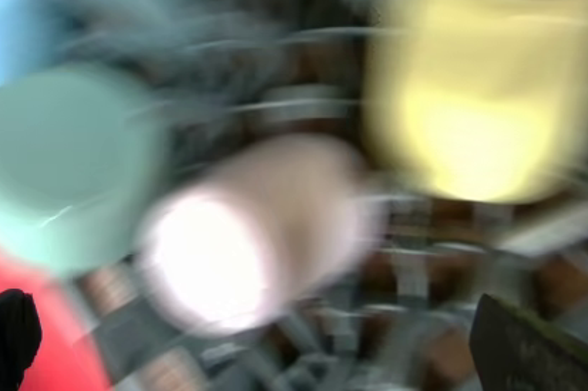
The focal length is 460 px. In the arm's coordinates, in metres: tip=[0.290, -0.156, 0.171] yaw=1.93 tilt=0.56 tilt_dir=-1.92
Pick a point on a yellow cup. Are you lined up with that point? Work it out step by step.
Yellow cup: pixel (499, 47)
Where the gripper would land: (388, 187)
Offset right in the picture: about 0.048 m
Offset up in the picture: about 0.064 m
Picture right, in the arm's axes = (cos(yaw), sin(yaw)) = (cos(1.93), sin(1.93)) = (-0.352, 0.936)
Picture up, in the arm's axes = (-sin(yaw), cos(yaw)) = (-0.936, -0.352)
Move = offset right * picture right + offset up * picture up = 0.048 * (-0.352, 0.936) + 0.064 * (-0.936, -0.352) = (-0.077, 0.022) m
Target = tip + move = (0.290, -0.156) + (-0.077, 0.022) = (0.213, -0.134) m
Length of the move = sqrt((-0.077)^2 + 0.022^2) = 0.080 m
Lined up (within 0.02 m)? 0.080 >= 0.02, so no
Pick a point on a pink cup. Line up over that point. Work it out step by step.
Pink cup: pixel (255, 239)
Where the gripper would land: (388, 187)
Offset right in the picture: about -0.027 m
Offset up in the picture: about -0.004 m
Picture right, in the arm's axes = (cos(yaw), sin(yaw)) = (cos(1.93), sin(1.93)) = (-0.352, 0.936)
Picture up, in the arm's axes = (-sin(yaw), cos(yaw)) = (-0.936, -0.352)
Move = offset right * picture right + offset up * picture up = -0.027 * (-0.352, 0.936) + (-0.004) * (-0.936, -0.352) = (0.013, -0.024) m
Target = tip + move = (0.290, -0.156) + (0.013, -0.024) = (0.303, -0.180) m
Length of the move = sqrt(0.013^2 + (-0.024)^2) = 0.027 m
Lined up before the move (within 0.02 m)? 0.027 >= 0.02, so no
